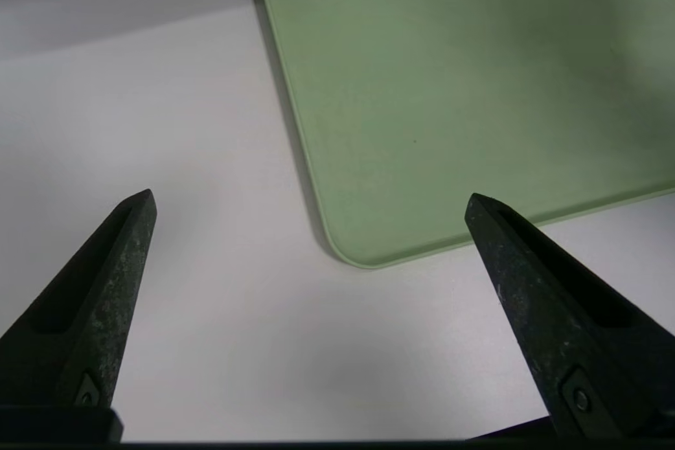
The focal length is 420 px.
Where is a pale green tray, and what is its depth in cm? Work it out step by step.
Pixel: (469, 88)
Edge pixels: (299, 131), (654, 40)
Size in the image = √((654 − 299)² + (131 − 40)²) = 366 px
Physical size ≈ 30.2 cm
Distance from the camera = focal length × physical size ÷ size in the image = 420 × 30.2 ÷ 366 = 34.7 cm
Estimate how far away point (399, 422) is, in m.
0.308
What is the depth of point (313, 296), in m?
0.313
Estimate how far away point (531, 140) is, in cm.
32.8
